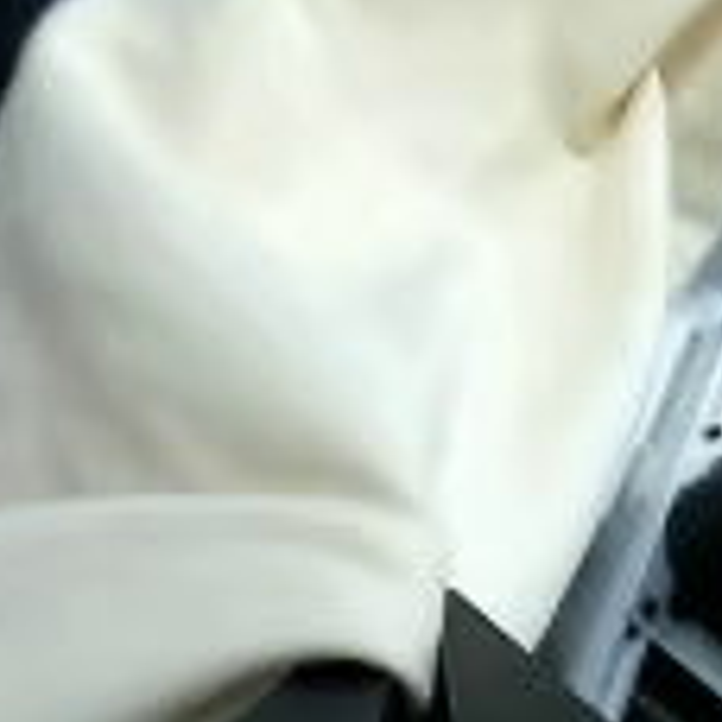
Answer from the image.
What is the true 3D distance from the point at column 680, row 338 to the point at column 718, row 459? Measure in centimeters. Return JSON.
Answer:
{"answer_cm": 9.2}
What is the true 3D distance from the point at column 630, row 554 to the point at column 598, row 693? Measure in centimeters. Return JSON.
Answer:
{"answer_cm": 8.7}
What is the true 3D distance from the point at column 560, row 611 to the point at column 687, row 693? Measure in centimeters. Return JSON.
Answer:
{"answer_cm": 7.4}
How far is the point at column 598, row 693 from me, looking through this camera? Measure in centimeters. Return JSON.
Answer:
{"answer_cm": 70.5}
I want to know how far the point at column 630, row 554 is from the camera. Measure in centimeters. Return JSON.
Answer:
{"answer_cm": 76.4}
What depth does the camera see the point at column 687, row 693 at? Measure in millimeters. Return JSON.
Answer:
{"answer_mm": 740}
